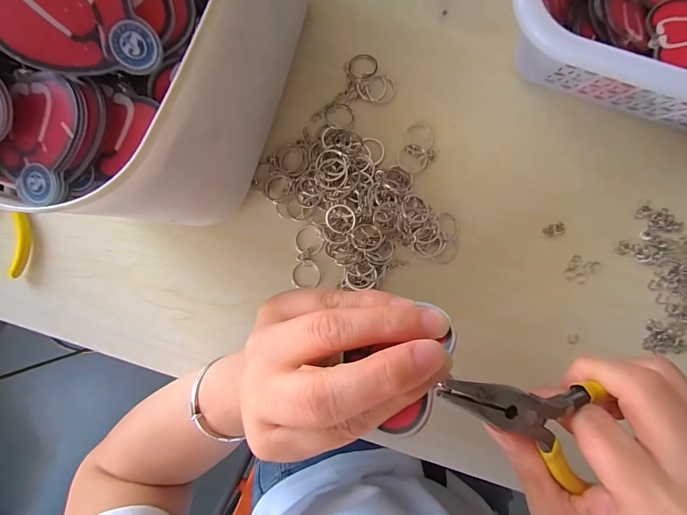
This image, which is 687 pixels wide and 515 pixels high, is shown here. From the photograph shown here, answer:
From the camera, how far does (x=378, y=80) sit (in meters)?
0.276

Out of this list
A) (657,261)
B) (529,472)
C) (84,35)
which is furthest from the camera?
(657,261)

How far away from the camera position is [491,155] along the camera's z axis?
0.275 metres

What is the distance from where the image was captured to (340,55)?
27.3cm

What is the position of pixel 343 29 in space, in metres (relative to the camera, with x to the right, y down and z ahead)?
(0.000, -0.185, 0.272)

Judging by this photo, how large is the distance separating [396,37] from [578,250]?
8.85 inches

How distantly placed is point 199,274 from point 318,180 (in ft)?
0.421

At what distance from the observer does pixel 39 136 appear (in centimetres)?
13.5

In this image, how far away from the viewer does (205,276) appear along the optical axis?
0.936 ft

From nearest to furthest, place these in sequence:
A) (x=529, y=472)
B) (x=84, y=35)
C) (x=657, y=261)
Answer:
(x=84, y=35) < (x=529, y=472) < (x=657, y=261)

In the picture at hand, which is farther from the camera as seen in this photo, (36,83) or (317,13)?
(317,13)

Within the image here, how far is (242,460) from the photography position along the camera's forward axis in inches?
24.47

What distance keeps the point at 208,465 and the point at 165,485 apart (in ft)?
0.101

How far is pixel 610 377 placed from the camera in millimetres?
147

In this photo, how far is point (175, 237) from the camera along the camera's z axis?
28.2 centimetres

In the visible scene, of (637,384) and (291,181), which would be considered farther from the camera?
(291,181)

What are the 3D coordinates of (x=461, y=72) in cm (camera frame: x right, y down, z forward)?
(9.7, -15.2, 27.5)

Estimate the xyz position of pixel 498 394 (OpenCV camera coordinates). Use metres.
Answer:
(0.059, 0.052, 0.128)

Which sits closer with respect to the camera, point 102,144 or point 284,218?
point 102,144

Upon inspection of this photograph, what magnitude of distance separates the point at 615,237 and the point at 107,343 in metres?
0.427

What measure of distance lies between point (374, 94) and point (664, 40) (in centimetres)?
20.2

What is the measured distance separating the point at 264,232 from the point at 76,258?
0.173 m

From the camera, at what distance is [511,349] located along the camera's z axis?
261 millimetres
